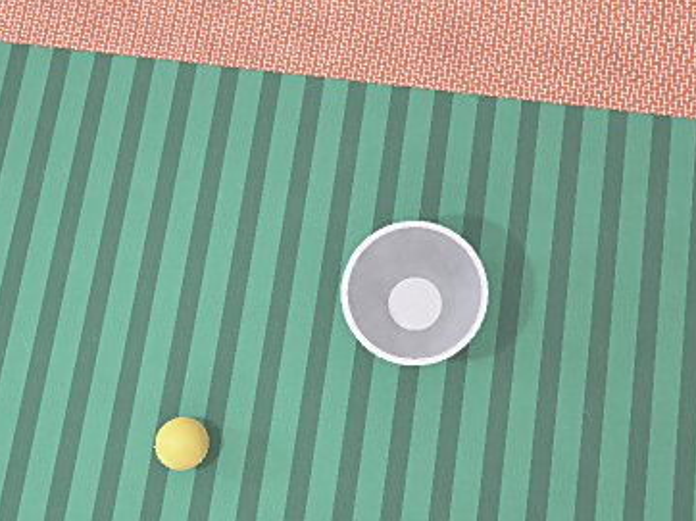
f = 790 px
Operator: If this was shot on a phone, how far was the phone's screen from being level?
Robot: roughly 14 deg
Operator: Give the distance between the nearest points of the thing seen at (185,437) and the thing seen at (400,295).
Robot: roughly 141 mm
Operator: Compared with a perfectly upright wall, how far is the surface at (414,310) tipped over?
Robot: roughly 90 deg
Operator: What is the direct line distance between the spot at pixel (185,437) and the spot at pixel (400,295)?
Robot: roughly 200 mm
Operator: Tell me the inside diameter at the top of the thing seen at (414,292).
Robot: roughly 101 mm
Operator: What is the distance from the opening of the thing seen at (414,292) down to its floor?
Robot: roughly 53 mm
